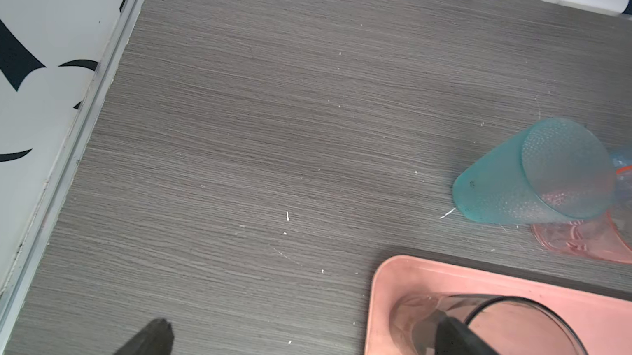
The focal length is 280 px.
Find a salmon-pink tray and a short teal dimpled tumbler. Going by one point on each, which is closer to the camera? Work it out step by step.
Salmon-pink tray: at (622, 335), depth ≈ 29.6 cm
Short teal dimpled tumbler: at (545, 179), depth ≈ 21.6 cm
Compare the depths: 21.6 < 29.6
Answer: short teal dimpled tumbler
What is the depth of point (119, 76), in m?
0.346
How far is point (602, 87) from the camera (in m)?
0.382
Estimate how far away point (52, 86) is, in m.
0.341
